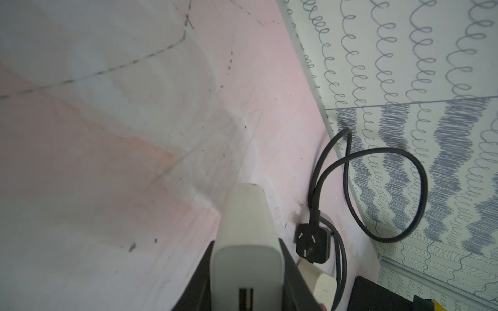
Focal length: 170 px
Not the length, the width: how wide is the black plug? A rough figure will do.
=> 36 millimetres.
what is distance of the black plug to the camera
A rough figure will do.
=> 191 millimetres.
